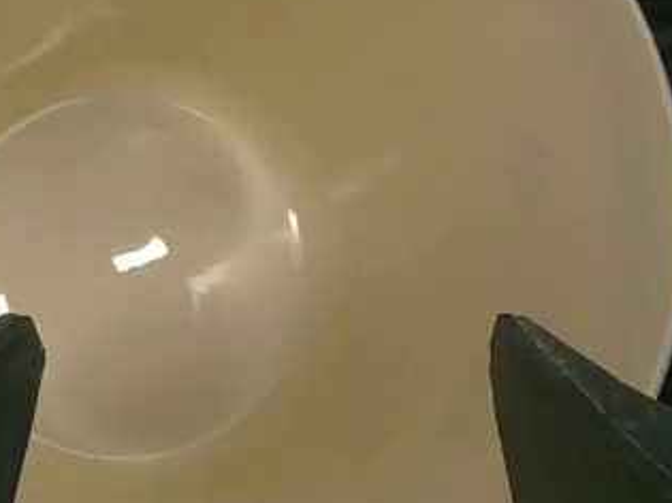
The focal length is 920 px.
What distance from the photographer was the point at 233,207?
1.346 ft

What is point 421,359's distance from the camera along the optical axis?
0.35 metres

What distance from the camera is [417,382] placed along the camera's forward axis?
342mm

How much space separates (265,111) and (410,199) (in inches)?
3.03

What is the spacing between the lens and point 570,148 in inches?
12.33

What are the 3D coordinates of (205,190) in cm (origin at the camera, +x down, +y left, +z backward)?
(-2.7, 5.8, -40.8)

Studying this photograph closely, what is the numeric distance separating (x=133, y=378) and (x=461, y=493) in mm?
165

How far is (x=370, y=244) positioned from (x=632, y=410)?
287 mm

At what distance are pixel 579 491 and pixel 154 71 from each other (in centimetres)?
31.2

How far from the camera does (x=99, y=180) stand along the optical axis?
39.1 cm

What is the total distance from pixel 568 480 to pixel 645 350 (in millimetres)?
179

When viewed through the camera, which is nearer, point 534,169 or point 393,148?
point 534,169

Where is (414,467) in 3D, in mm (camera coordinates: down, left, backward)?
(71, -26, -307)

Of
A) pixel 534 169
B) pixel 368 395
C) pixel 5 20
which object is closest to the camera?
pixel 5 20

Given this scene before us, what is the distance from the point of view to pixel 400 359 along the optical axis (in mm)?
357

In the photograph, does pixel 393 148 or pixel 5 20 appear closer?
pixel 5 20

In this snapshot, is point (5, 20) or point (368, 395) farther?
point (368, 395)

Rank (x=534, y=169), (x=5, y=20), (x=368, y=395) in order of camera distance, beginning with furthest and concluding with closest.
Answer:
(x=368, y=395) → (x=534, y=169) → (x=5, y=20)

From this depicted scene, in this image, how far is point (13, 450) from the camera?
0.443 feet

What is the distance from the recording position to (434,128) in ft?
1.16

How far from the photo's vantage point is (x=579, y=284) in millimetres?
304

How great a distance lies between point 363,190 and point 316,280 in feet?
0.15

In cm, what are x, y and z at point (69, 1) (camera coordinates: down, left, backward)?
(-8.6, 9.2, -31.1)
